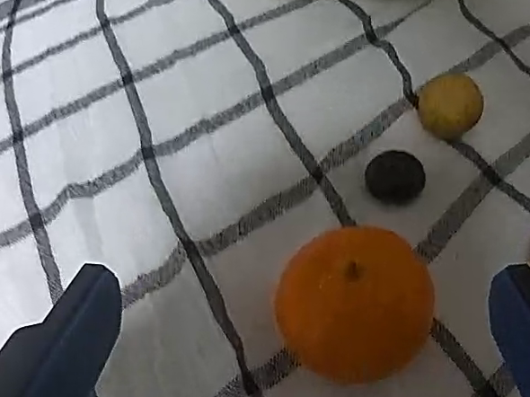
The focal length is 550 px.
Prompt: Where would you grab the checked cloth near 78,93, its right or left side, to pull it in toward the middle of the image? Format: JSON
Response: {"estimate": "right"}

Prompt: Gust hitting the orange near 353,296 on its outward-facing side: would it move right or left in the photo? Format: JSON
Response: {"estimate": "left"}

Prompt: Which half of the frame is the better place to drop a tool that must not touch the orange near 353,296, left or right? Format: JSON
Response: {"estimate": "left"}

